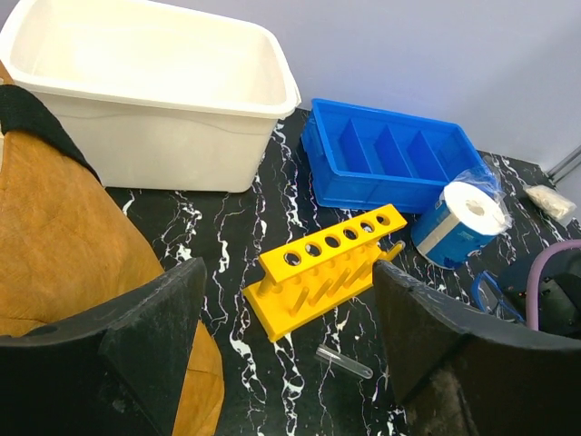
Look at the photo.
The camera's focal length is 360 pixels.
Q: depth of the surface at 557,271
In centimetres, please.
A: I'd estimate 28.4 centimetres.
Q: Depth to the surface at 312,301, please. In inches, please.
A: Close to 18.3 inches.
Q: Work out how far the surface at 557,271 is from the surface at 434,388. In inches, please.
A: Looks like 10.6 inches.
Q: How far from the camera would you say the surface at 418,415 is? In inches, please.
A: About 3.8 inches from the camera.
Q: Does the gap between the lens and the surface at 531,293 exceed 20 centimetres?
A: yes
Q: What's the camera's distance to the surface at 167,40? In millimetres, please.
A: Around 533 millimetres.
